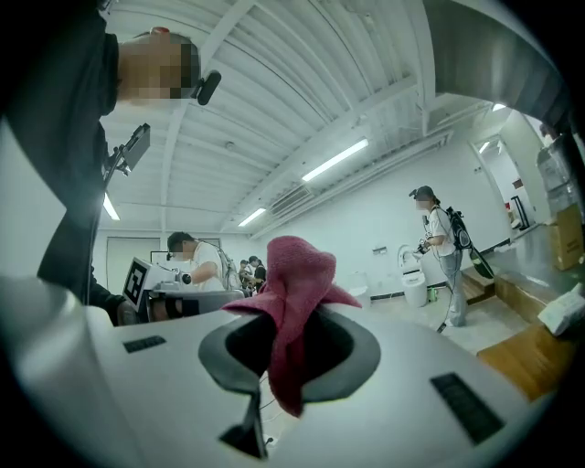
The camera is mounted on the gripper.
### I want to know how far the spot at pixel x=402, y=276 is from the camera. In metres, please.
2.05 m

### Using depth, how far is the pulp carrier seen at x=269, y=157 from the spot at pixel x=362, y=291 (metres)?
No pulp carrier in this image

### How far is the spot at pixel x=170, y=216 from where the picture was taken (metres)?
3.01 m

